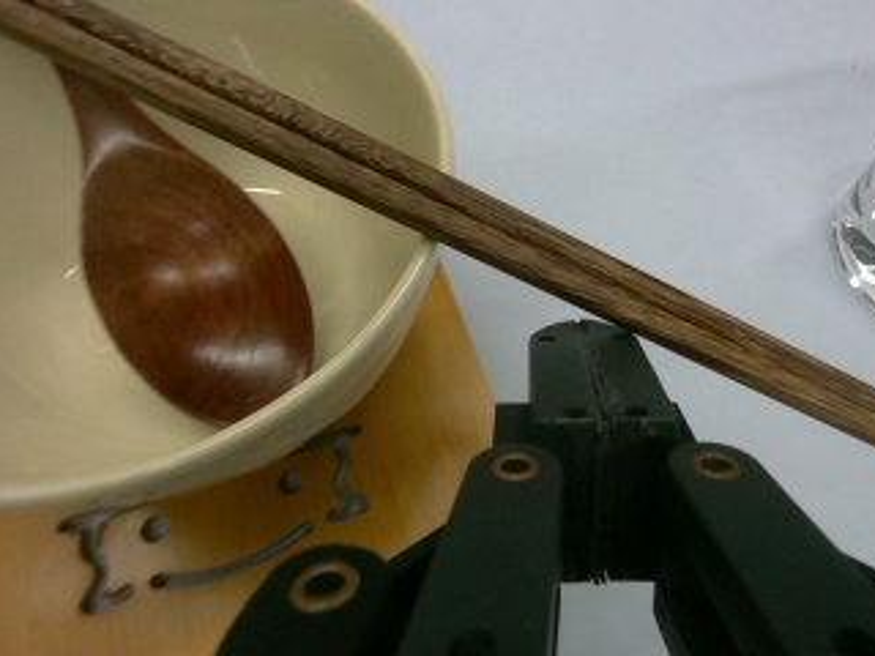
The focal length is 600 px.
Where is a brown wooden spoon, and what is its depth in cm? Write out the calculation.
Pixel: (192, 288)
Opposite edges: (87, 283), (235, 185)
Size in pixels = sqrt((235 - 87)^2 + (283 - 185)^2) = 178 px
True size: about 3.8 cm
Depth = focal length * true size / size in pixels = 600 * 3.8 / 178 = 12.8 cm
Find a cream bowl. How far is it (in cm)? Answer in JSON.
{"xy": [9, 271], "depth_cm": 13.8}
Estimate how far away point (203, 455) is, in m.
0.084
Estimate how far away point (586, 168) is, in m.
0.204
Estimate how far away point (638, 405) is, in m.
0.081
